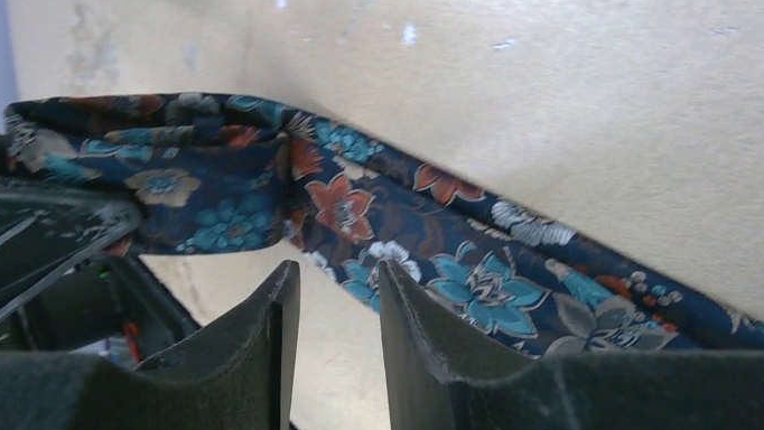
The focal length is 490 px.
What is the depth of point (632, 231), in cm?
13.8
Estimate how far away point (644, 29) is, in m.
0.125
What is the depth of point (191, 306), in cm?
35.0
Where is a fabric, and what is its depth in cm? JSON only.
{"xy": [250, 175], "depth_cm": 20.1}
